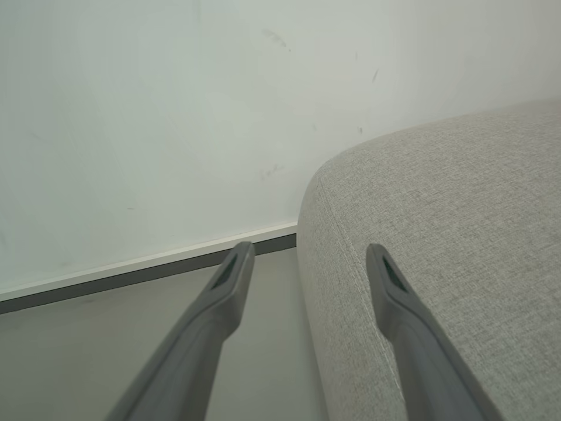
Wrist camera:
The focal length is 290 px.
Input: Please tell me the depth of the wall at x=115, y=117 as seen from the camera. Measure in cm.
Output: Around 48.0 cm.
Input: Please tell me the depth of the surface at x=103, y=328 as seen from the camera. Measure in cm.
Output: Around 61.3 cm.
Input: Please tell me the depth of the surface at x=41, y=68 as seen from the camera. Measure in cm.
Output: Around 42.8 cm.
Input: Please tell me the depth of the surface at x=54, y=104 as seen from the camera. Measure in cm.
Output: Around 45.9 cm.
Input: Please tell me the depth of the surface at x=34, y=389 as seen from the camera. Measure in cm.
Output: Around 53.7 cm.
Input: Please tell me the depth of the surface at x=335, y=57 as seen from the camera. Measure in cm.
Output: Around 45.5 cm.
